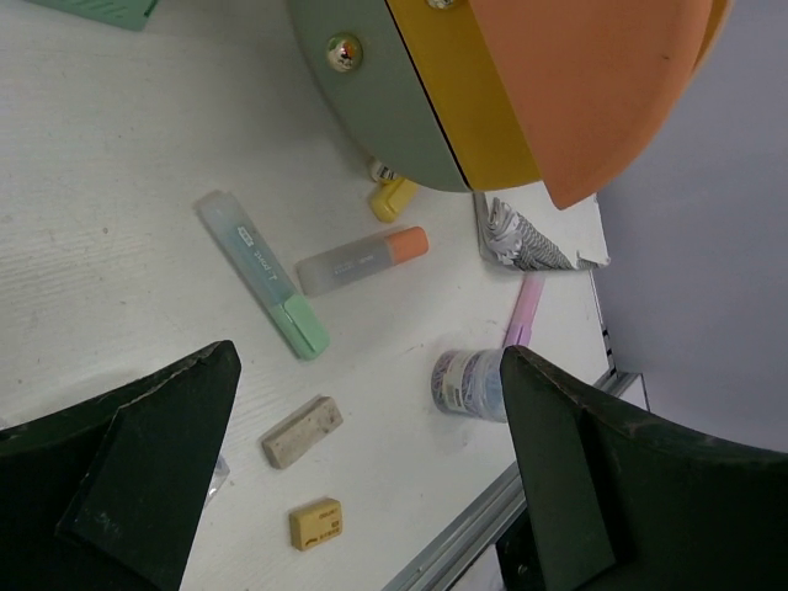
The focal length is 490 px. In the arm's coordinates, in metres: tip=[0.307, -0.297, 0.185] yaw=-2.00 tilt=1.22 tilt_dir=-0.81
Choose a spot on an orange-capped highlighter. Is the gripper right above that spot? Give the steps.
Orange-capped highlighter: pixel (371, 255)
Spot straight below the gripper: (166, 367)
Gap right in the image: about 0.134 m
Gap up in the image: about 0.085 m
Image right, in the arm's axes = (cos(yaw), sin(yaw)) = (cos(-2.00), sin(-2.00)) = (-0.416, -0.909)
Image up, in the arm's axes = (-sin(yaw), cos(yaw)) = (0.909, -0.416)
Move = gap right * image right + gap up * image up = 0.134 * (-0.416, -0.909) + 0.085 * (0.909, -0.416) = (0.022, -0.157) m
New position = tip + move = (0.307, -0.297) + (0.022, -0.157) = (0.329, -0.454) m
Length of the move = sqrt(0.022^2 + (-0.157)^2) = 0.159 m
Lined up (within 0.02 m)? 0.159 >= 0.02, so no
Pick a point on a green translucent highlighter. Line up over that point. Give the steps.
Green translucent highlighter: pixel (219, 209)
Spot straight below the gripper: (166, 367)
Gap right in the image: about 0.017 m
Gap up in the image: about 0.092 m
Image right, in the arm's axes = (cos(yaw), sin(yaw)) = (cos(-2.00), sin(-2.00)) = (-0.416, -0.909)
Image up, in the arm's axes = (-sin(yaw), cos(yaw)) = (0.909, -0.416)
Move = gap right * image right + gap up * image up = 0.017 * (-0.416, -0.909) + 0.092 * (0.909, -0.416) = (0.077, -0.054) m
New position = tip + move = (0.307, -0.297) + (0.077, -0.054) = (0.384, -0.351) m
Length of the move = sqrt(0.077^2 + (-0.054)^2) = 0.094 m
Already lined up (within 0.02 m)? 0.094 >= 0.02, so no
